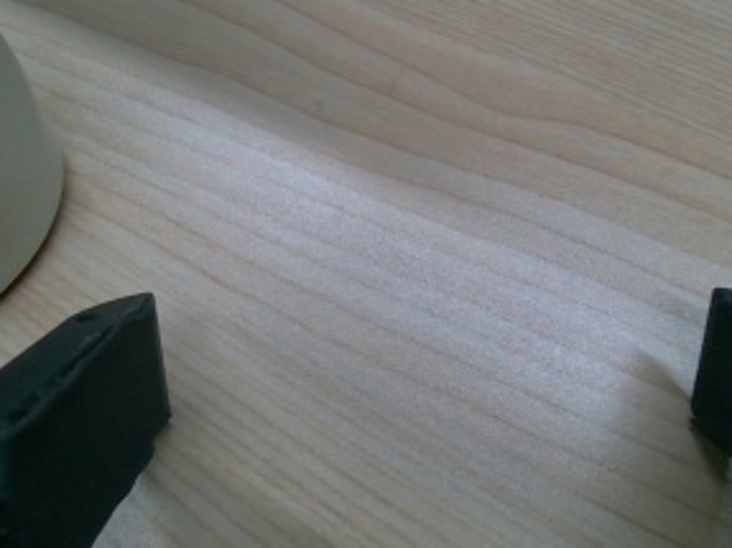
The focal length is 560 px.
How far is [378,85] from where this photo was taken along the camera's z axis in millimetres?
131

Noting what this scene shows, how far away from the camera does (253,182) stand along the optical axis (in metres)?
0.120

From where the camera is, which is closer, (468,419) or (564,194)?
(468,419)

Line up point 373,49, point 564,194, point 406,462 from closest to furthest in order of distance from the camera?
point 406,462
point 564,194
point 373,49

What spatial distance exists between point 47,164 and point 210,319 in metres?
0.046

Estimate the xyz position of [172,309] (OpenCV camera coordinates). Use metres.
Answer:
(-0.037, 0.007, 0.107)

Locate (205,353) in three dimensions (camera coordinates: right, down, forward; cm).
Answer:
(-2.9, 1.4, 10.3)

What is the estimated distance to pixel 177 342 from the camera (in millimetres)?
104

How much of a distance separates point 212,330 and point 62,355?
41 millimetres

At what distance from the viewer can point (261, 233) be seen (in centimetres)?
11.4

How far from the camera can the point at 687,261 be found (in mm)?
109

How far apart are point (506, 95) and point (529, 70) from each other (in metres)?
0.011

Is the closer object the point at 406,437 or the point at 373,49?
the point at 406,437

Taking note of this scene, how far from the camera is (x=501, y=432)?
0.095 meters

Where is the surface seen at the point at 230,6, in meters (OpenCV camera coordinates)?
(-0.035, -0.070, 0.144)

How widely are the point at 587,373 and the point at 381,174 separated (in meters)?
0.058

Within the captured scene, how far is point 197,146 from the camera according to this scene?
124mm

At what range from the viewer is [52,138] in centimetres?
11.8

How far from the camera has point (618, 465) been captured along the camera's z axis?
92 millimetres

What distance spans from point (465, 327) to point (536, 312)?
0.014 metres

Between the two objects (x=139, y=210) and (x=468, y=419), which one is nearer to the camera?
(x=468, y=419)

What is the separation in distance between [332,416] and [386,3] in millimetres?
107

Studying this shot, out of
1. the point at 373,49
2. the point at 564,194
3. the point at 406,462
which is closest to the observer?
the point at 406,462
